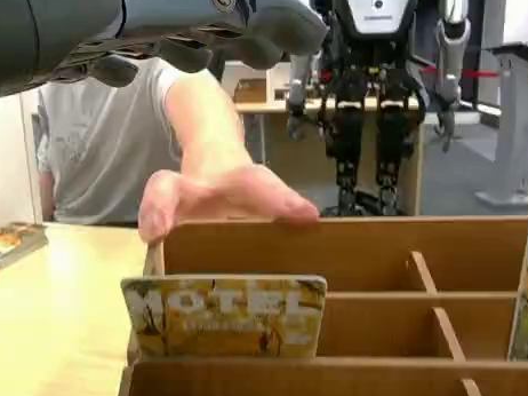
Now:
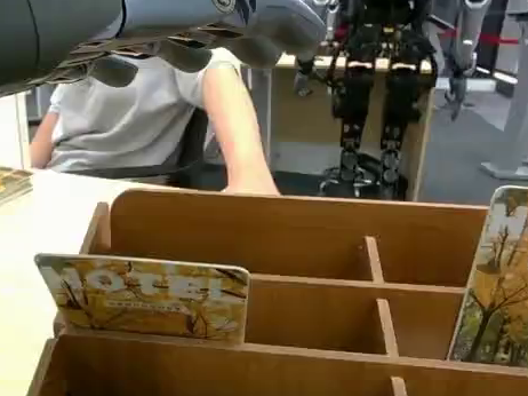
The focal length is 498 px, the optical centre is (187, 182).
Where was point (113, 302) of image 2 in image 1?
[191, 324]
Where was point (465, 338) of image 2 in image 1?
[522, 341]
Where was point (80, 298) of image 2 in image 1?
[159, 322]
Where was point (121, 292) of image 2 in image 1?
[201, 312]
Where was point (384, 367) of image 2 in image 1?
[454, 371]
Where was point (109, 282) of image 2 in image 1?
[190, 302]
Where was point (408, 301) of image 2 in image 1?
[462, 309]
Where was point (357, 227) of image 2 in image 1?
[403, 243]
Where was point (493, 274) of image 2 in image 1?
out of view
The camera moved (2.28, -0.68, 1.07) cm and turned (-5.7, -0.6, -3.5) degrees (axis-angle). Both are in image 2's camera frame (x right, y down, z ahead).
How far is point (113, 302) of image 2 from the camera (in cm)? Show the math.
Match in image 1: (191, 324)
Lens distortion: small
With the camera's turn undone = (191, 324) rotated by (5.7, 0.6, 3.5) degrees = (189, 272)
Parallax in x = 189 − 113 = 76 px
Pixels from centre = 189 − 187 = 2 px
Depth = (focal length × move right − pixels from centre × move ahead) / parallax = (498 × 2.28 − 2 × 1.07) / 76 = (1135.44 − 2.14) / 76 = 1133.3 / 76 = 14.9 cm
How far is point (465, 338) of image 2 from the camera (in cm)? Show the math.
Match in image 1: (522, 341)
Lens distortion: small
With the camera's turn undone = (522, 341) rotated by (5.7, 0.6, 3.5) degrees = (511, 308)
Parallax in x = 511 − 465 = 46 px
Pixels from centre = 511 − 187 = 324 px
Depth = (focal length × move right − pixels from centre × move ahead) / parallax = (498 × 2.28 − 324 × 1.07) / 46 = (1135.44 − 346.68) / 46 = 788.76 / 46 = 17.1 cm
